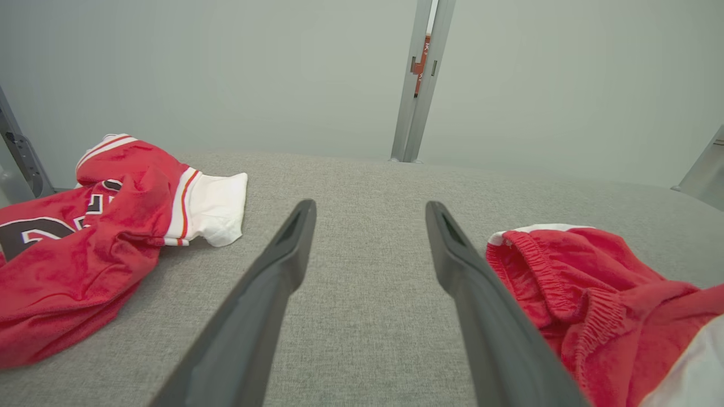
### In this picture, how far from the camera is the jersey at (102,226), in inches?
I'd say 6.9 inches.

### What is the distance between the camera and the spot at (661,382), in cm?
Looks like 14.8 centimetres.

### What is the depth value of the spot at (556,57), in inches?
Roughly 25.6 inches.

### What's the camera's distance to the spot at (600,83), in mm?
689 millimetres from the camera.

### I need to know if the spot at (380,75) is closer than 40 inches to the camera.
yes

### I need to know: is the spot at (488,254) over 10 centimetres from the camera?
yes

